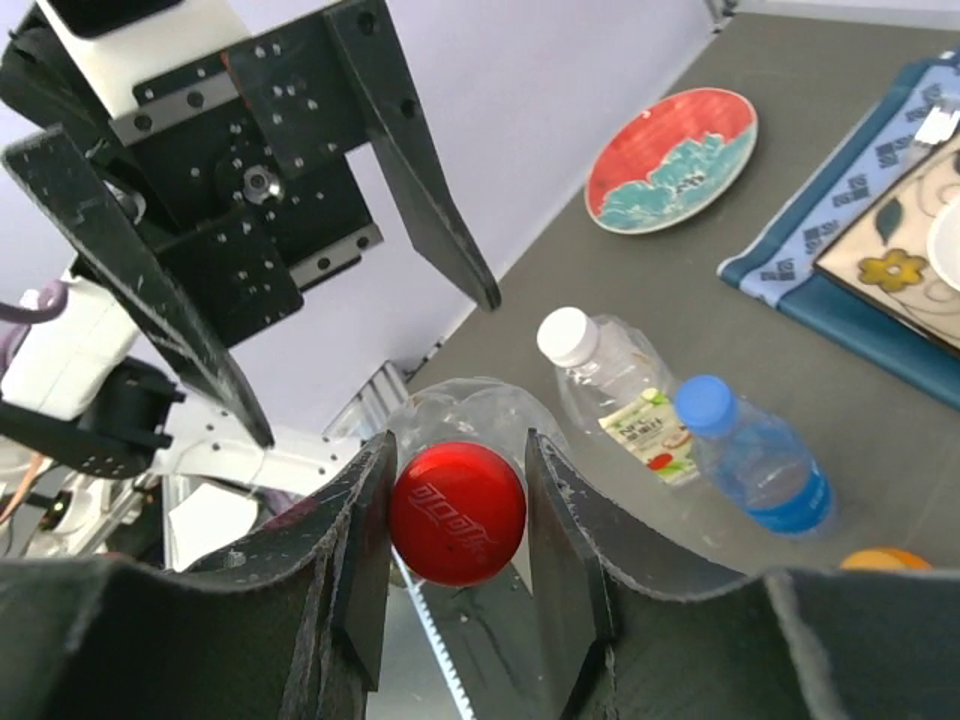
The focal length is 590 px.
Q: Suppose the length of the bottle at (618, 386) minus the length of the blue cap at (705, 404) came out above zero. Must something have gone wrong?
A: no
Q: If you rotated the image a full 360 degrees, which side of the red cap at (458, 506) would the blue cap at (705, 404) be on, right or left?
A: right
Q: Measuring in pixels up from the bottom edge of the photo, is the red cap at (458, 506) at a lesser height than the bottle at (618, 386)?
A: yes
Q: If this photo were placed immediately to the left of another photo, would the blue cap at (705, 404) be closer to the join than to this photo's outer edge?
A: yes
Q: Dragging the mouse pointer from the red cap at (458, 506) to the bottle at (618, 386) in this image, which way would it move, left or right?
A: right
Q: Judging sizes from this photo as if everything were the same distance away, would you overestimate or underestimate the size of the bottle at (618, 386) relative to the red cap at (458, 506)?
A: underestimate
